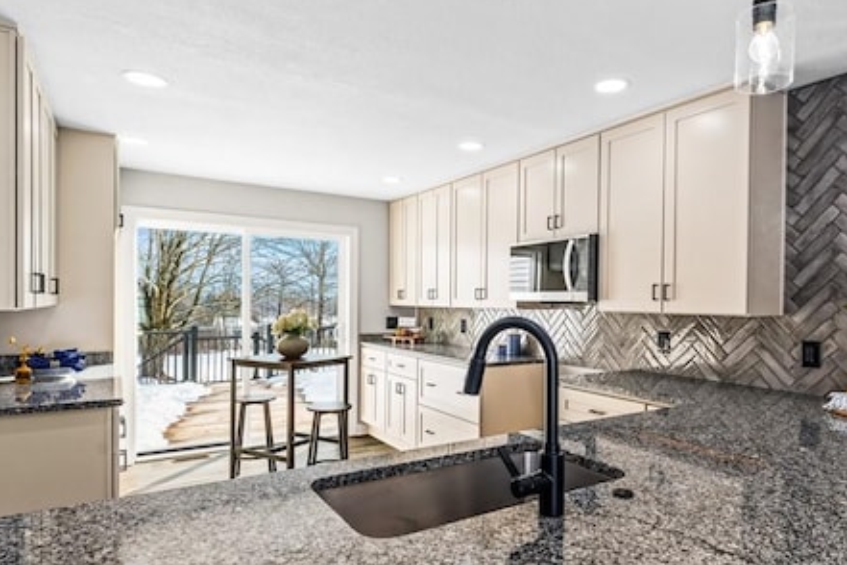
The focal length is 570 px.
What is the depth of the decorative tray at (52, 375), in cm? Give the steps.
Edge pixels: (31, 375), (78, 374)
True span ≈ 23.8 cm
Span in the image = √((78 − 31)² + (375 − 374)²) = 47 px
Distance = focal length × true span ÷ span in the image = 570 × 23.8 ÷ 47 = 288.6 cm
